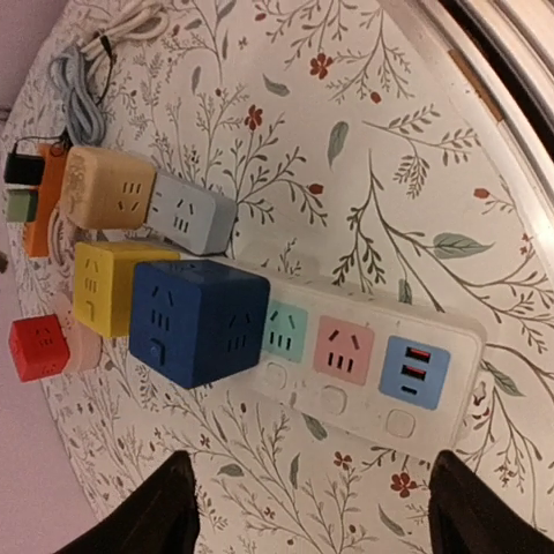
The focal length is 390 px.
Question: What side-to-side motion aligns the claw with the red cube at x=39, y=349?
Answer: left by 31 centimeters

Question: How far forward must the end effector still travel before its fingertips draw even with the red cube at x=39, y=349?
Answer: 24 centimeters

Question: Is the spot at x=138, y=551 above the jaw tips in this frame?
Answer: nope

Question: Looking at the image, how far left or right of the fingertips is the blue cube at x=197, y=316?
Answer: left by 6 centimeters

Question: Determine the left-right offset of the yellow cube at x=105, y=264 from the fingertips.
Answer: left by 13 centimeters

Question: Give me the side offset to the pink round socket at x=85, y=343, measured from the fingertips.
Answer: left by 25 centimeters

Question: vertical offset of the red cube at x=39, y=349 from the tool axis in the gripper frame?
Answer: down by 15 centimeters

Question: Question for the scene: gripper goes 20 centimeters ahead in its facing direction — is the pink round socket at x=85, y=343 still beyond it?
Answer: yep

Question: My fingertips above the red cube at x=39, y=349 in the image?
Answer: nope

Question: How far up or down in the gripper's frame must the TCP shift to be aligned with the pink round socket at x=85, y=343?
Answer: down by 15 centimeters

